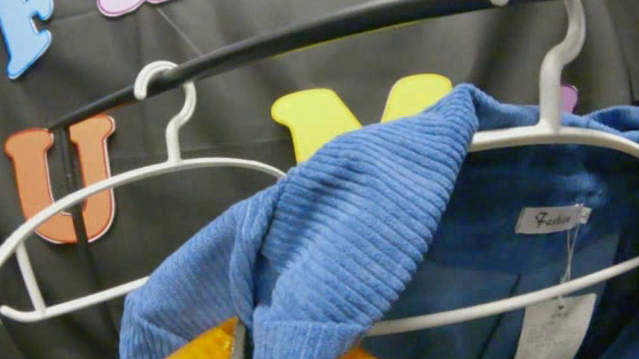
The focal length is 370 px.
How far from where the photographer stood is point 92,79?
582 mm

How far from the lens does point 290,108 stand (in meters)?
0.59

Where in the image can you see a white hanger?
(568,134)

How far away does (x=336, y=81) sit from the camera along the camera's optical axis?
23.95 inches

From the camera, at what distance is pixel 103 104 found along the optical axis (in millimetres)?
283

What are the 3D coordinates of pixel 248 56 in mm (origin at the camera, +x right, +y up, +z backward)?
(-38, 78, -191)

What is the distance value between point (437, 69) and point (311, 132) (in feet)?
0.89

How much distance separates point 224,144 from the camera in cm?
61.0

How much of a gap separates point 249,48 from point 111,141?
0.55 m

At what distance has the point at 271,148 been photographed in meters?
0.61

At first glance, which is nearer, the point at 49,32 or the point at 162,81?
the point at 162,81

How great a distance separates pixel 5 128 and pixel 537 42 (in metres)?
1.17

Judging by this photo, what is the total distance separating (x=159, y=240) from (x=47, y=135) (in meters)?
0.34

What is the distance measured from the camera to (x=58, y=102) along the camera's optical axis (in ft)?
1.90

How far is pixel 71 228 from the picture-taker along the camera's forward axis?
0.63 m

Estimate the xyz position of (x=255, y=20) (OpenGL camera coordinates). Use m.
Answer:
(-0.107, 0.323, -0.588)

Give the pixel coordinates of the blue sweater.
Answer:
(364, 232)

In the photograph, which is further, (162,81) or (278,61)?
(278,61)
